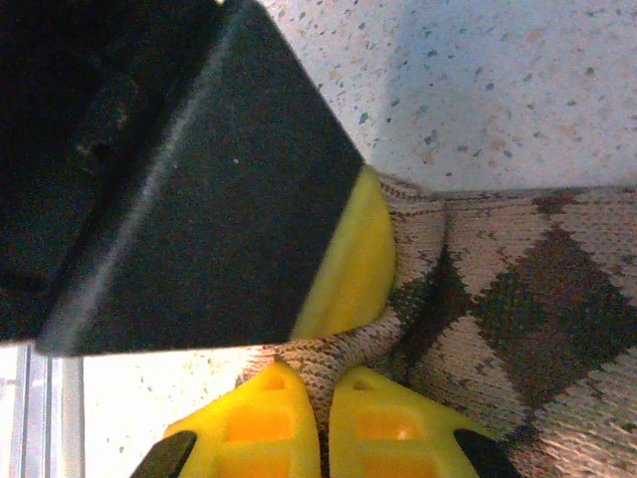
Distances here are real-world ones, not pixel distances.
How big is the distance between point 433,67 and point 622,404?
0.331ft

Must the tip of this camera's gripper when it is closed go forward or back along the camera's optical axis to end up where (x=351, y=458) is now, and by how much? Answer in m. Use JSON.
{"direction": "back", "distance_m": 0.037}

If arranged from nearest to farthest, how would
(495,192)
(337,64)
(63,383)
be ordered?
(495,192) → (337,64) → (63,383)

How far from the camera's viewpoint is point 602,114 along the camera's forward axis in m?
0.091

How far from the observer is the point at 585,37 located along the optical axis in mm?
97

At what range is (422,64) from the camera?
0.407ft

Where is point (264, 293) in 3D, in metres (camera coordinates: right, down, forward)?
(-0.009, 0.008, 0.060)

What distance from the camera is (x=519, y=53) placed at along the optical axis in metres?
0.106

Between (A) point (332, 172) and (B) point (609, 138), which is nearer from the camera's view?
(A) point (332, 172)

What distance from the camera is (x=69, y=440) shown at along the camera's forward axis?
0.198 m

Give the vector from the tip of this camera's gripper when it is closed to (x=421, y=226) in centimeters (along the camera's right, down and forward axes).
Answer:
(2.3, -3.9, 0.1)

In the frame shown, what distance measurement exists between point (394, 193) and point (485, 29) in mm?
62

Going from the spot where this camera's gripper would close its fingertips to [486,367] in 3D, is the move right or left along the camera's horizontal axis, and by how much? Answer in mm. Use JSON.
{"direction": "right", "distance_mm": 36}

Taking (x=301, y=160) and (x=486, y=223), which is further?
(x=486, y=223)

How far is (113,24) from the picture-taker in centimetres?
4.8

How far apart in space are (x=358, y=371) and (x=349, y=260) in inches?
1.10

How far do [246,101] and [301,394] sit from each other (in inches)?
2.12

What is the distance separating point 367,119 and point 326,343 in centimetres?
8.1

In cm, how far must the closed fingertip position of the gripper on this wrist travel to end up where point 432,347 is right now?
2.8

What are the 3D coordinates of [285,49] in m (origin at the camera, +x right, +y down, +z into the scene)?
(-0.005, -0.029, 0.058)

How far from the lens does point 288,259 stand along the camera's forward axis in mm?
62

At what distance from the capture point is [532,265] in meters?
0.086

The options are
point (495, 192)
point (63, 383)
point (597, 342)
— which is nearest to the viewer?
point (597, 342)

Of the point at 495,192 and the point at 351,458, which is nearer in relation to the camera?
the point at 351,458

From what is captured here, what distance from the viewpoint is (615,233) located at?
3.08 inches

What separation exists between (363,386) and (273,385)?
0.019 metres

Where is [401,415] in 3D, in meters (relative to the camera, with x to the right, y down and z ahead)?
(0.015, 0.031, 0.071)
